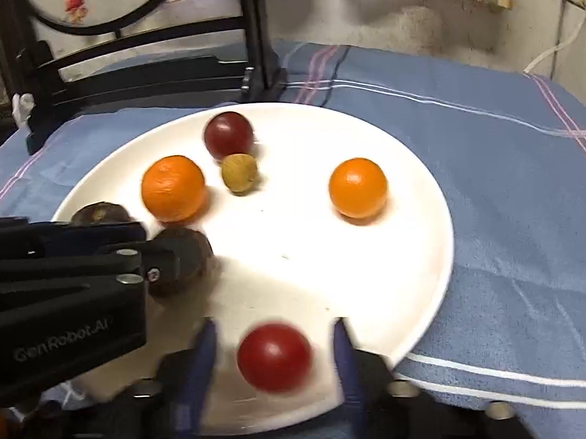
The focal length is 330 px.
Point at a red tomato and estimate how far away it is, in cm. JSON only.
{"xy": [230, 129], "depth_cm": 23.9}
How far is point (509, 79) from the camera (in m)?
0.368
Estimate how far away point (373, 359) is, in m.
0.092
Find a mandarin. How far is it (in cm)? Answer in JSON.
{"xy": [173, 183], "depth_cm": 20.1}
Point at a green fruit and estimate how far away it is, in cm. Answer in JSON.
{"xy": [239, 168], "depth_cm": 22.5}
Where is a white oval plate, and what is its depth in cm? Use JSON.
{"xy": [293, 263], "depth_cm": 19.2}
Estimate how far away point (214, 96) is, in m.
0.377
